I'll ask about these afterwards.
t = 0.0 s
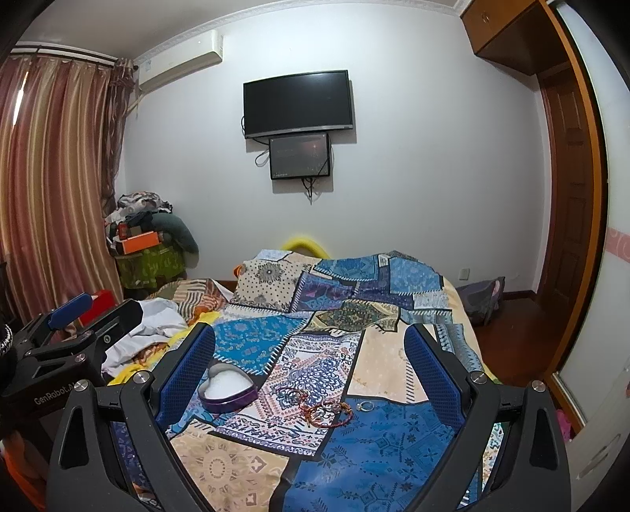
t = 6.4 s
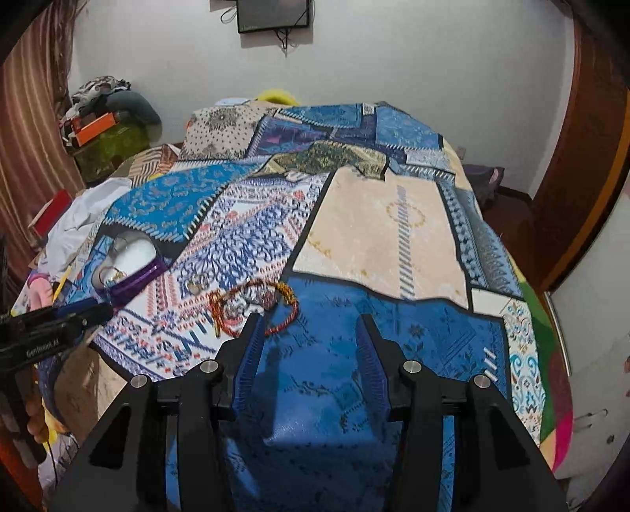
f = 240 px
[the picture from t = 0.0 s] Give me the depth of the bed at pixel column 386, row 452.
Approximately 20 centimetres
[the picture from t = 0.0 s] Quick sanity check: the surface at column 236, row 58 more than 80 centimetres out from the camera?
Yes
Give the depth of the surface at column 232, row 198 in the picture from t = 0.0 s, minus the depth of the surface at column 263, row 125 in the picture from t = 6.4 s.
109 centimetres
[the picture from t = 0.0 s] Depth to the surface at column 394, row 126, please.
Approximately 136 centimetres
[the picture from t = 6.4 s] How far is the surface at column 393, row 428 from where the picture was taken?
Approximately 10 centimetres
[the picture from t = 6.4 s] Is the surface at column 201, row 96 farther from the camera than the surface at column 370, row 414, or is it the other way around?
The surface at column 201, row 96
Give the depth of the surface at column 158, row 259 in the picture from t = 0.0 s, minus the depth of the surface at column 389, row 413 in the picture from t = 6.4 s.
147 centimetres
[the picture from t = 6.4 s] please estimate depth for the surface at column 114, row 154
Approximately 107 centimetres
